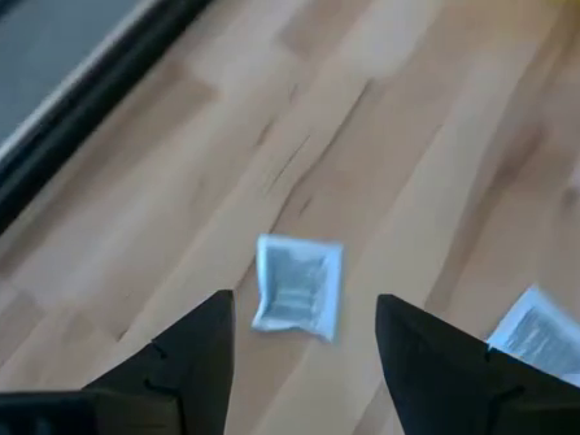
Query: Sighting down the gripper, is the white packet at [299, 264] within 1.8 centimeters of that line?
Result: no
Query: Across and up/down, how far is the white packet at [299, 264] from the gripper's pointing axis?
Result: 0.5 centimeters to the right / 4.3 centimeters down
